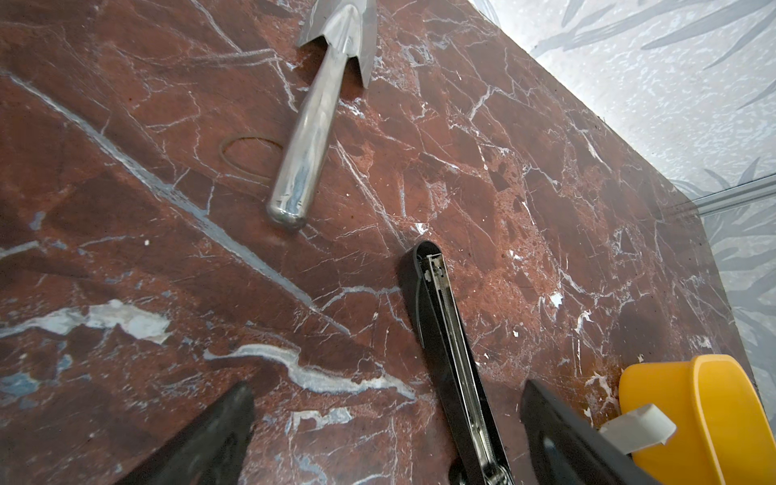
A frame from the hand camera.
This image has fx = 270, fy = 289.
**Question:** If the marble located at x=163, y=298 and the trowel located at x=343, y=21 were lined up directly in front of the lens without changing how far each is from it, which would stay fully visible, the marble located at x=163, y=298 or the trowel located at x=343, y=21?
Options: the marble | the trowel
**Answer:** the marble

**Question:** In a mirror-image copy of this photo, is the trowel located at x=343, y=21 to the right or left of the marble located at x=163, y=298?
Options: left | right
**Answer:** left

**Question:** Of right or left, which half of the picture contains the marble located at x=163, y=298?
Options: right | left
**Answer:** left

